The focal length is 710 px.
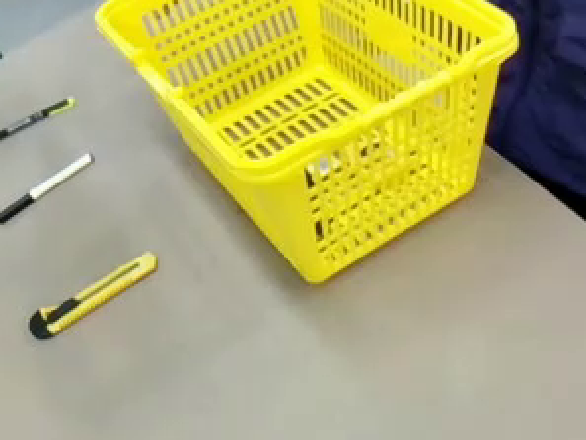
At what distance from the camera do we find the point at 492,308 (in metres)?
0.594

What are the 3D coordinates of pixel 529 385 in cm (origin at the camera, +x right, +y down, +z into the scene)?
(19.0, 12.7, 53.9)

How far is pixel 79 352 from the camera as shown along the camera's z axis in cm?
65.3

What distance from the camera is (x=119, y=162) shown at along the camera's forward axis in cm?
83.1

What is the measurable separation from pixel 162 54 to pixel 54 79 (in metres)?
0.327

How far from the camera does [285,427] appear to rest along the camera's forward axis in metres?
0.559

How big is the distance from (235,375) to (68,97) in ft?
1.766

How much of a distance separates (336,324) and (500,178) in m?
0.227

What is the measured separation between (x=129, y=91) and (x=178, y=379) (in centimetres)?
46.3

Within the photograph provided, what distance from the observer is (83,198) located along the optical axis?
80.2cm

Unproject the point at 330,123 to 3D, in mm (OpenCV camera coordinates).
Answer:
(42, -107, 788)

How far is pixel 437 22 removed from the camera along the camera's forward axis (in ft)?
2.042

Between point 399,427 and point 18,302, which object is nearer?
point 399,427

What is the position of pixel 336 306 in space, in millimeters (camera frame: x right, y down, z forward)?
(39, 76, 628)

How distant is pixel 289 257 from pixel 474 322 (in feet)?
0.564

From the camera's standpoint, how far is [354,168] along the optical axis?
1.775ft

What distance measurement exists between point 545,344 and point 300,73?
439 millimetres

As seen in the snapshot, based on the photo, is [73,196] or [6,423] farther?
[73,196]

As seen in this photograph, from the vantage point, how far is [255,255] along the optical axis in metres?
0.688

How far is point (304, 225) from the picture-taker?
563 mm

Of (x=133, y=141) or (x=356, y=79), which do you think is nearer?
(x=356, y=79)

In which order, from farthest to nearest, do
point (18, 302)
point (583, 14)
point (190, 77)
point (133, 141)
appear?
point (133, 141) > point (190, 77) > point (18, 302) > point (583, 14)

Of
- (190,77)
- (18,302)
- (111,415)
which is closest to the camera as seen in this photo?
(111,415)
